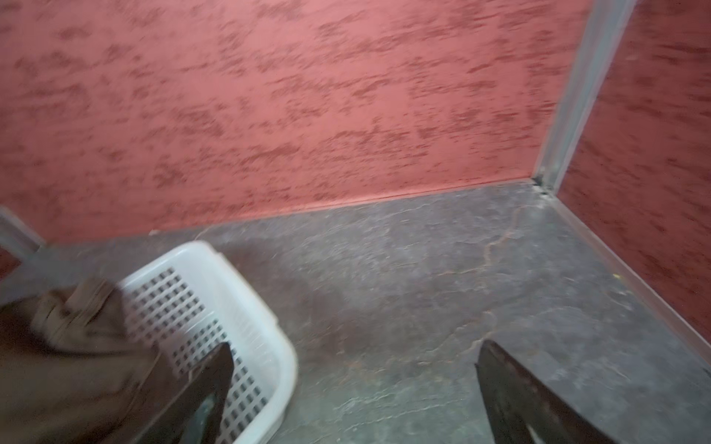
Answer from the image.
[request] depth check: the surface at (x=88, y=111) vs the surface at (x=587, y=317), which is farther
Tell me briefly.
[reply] The surface at (x=88, y=111) sits farther back.
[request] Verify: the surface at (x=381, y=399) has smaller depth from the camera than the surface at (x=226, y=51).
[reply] yes
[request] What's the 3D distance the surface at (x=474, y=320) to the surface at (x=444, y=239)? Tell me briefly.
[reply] Roughly 13.3 cm.
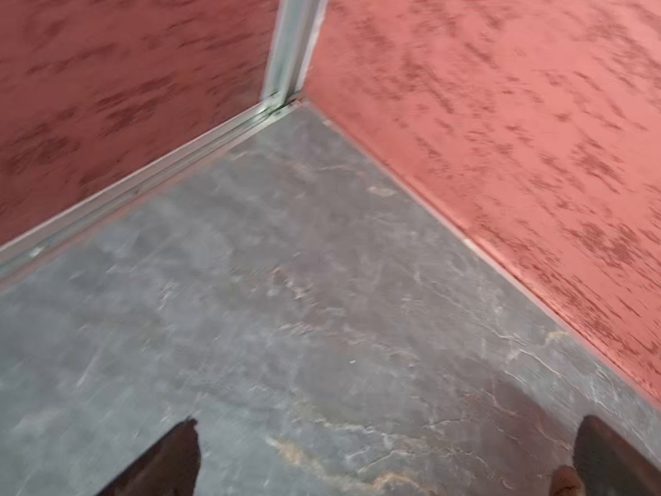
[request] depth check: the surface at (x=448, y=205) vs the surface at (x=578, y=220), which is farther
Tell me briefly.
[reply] The surface at (x=448, y=205) sits farther back.
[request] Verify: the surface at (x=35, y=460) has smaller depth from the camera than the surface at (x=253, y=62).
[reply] yes
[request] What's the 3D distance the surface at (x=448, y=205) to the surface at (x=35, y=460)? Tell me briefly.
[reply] Roughly 44.3 cm.
